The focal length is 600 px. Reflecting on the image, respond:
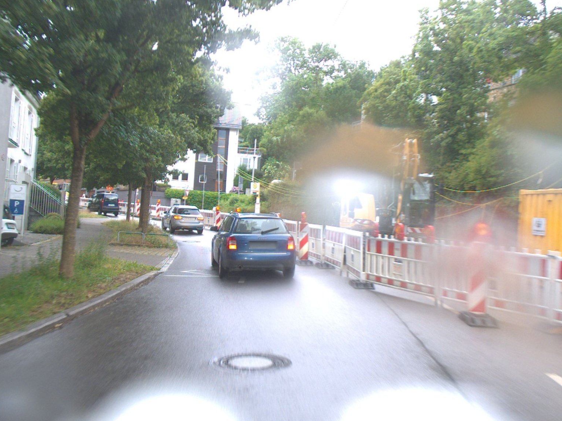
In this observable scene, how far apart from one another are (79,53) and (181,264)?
944 cm

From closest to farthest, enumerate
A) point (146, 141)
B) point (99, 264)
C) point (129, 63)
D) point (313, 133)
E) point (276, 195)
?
point (129, 63), point (99, 264), point (146, 141), point (276, 195), point (313, 133)

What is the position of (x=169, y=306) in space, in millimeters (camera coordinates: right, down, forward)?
(-1765, 1457, 9469)

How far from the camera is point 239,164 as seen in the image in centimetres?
7620

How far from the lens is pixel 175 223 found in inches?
1247

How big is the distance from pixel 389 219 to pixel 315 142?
187 feet

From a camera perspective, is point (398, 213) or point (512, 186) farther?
point (512, 186)

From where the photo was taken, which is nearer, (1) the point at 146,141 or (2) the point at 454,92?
(1) the point at 146,141

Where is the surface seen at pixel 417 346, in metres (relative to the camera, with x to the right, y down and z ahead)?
(2.46, 2.34, 10.71)

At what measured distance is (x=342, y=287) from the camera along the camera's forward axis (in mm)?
12054

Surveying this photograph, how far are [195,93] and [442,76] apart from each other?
1198 centimetres

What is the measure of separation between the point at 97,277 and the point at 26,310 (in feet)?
10.8

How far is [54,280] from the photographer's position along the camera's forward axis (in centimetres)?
1062

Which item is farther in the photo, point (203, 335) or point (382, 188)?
point (382, 188)

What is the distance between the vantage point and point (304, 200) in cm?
4475

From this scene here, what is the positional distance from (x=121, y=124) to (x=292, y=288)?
4908 mm

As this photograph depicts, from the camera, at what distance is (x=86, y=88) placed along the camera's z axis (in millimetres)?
11204

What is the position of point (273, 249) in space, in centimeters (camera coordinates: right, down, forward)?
(-14, 77, 1240)

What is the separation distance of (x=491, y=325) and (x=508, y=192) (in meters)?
15.5

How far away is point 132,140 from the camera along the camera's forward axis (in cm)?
1233

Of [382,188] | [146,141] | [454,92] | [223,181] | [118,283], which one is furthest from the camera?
[223,181]

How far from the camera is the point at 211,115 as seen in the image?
76.9 feet

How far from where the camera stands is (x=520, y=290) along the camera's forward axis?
519 inches
